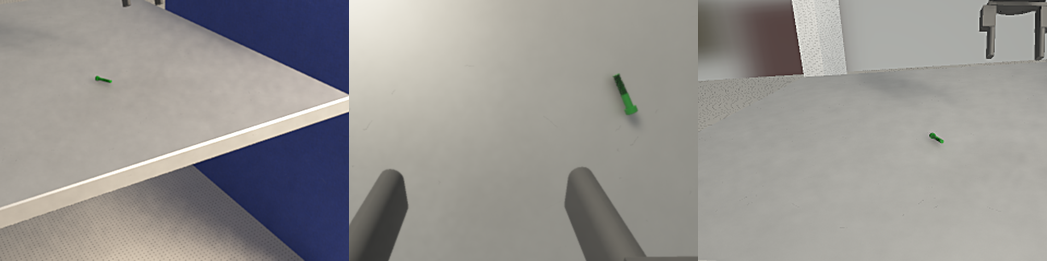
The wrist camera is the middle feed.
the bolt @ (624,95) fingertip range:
16.9 cm
